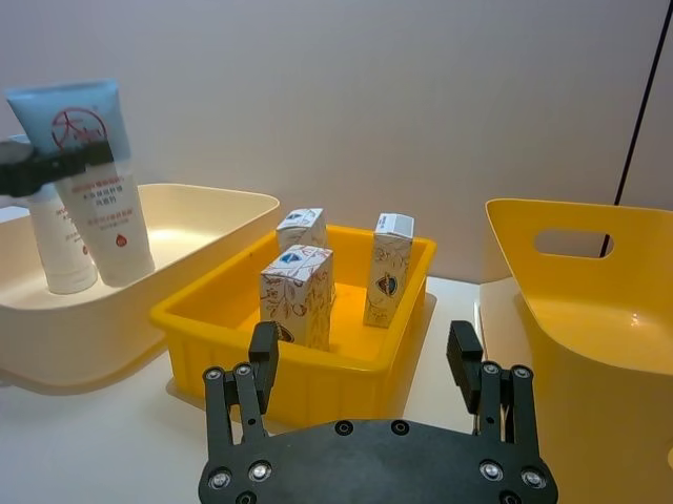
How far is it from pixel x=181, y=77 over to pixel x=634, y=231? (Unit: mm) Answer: approximately 581 millimeters
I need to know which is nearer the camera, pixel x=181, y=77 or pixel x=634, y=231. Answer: pixel x=634, y=231
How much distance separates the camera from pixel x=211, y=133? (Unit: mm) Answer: approximately 578 millimeters
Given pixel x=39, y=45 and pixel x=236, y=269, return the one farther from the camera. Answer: pixel x=39, y=45
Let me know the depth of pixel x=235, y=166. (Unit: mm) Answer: approximately 583 millimeters
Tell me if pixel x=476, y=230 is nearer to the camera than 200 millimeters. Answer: no
